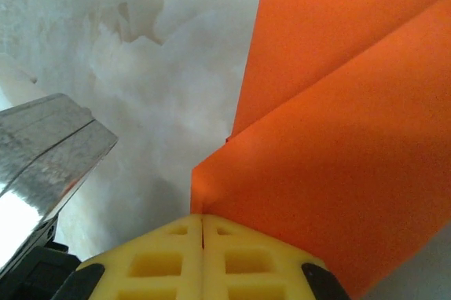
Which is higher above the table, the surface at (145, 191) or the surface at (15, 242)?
surface at (15, 242)
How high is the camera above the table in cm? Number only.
8.3
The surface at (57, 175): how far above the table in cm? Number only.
6.0
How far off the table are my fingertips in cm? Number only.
1.7
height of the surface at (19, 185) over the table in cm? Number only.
6.6
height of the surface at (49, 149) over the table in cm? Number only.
6.0
